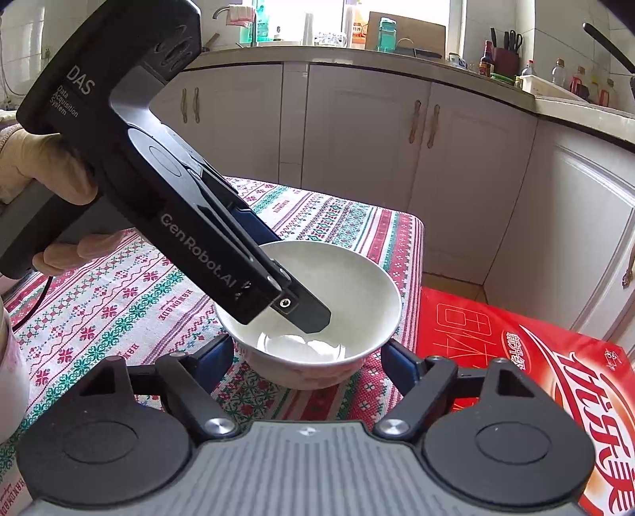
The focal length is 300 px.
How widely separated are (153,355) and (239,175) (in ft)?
3.292

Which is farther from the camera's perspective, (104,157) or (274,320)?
(274,320)

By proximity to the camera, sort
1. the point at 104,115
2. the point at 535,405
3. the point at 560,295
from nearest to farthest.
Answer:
the point at 535,405, the point at 104,115, the point at 560,295

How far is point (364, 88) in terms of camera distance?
0.782m

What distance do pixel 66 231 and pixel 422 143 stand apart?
94.9 centimetres

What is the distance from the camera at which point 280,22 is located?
1.109 meters

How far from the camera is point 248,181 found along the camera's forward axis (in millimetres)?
461

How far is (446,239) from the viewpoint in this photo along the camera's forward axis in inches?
38.81

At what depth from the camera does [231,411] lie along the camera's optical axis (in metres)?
0.157

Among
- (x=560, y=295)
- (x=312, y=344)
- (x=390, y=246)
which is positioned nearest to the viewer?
(x=312, y=344)

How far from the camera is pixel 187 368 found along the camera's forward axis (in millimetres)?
96

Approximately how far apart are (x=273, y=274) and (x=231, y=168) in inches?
41.98

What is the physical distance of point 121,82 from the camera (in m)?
0.080

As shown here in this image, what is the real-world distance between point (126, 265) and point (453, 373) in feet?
0.985

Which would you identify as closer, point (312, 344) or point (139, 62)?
point (139, 62)

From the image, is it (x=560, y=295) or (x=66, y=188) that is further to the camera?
(x=560, y=295)

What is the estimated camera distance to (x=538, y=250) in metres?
0.643

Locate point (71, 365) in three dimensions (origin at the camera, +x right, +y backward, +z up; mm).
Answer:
(-179, -162, -70)

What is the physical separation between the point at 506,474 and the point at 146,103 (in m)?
0.199

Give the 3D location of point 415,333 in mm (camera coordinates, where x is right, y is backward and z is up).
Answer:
(86, -224, -49)

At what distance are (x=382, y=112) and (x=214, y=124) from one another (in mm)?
611

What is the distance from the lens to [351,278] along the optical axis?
188 millimetres

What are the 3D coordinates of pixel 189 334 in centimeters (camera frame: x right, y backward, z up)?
(-8.8, -20.5, -4.6)
